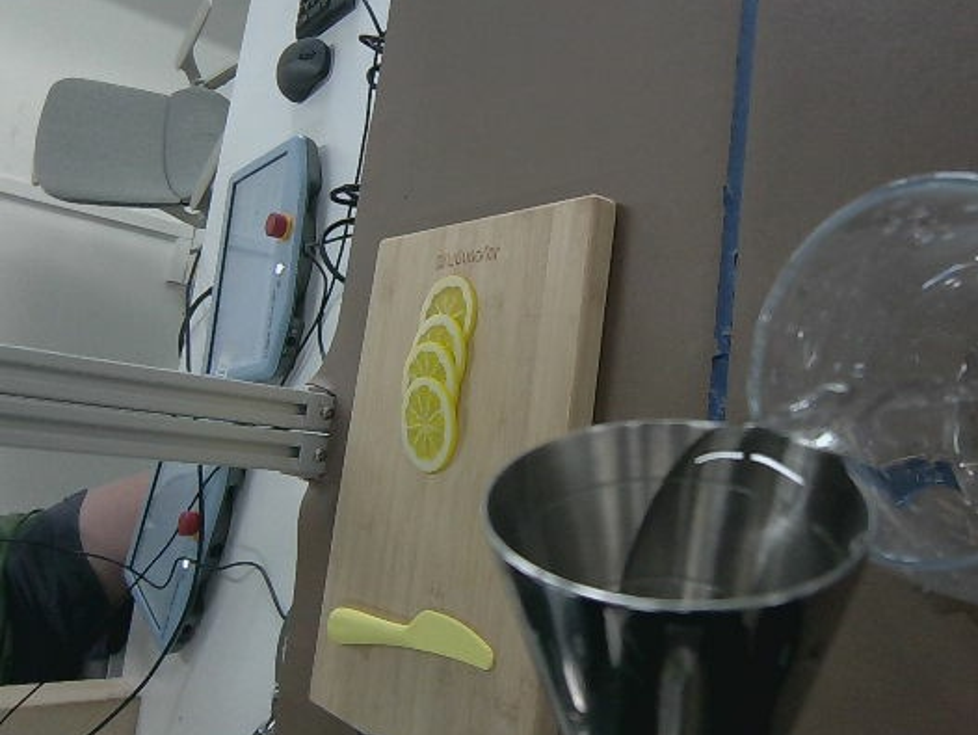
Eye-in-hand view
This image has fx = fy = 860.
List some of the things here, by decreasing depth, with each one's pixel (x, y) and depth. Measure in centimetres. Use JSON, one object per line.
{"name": "black computer mouse", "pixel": [305, 64], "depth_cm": 111.4}
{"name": "lemon slice", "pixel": [454, 296], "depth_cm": 55.8}
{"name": "lemon slice", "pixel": [439, 328], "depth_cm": 55.1}
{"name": "lemon slice", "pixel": [430, 358], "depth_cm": 54.8}
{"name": "lemon slice", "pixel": [428, 410], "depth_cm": 54.3}
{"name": "yellow knife", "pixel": [432, 631], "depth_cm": 50.2}

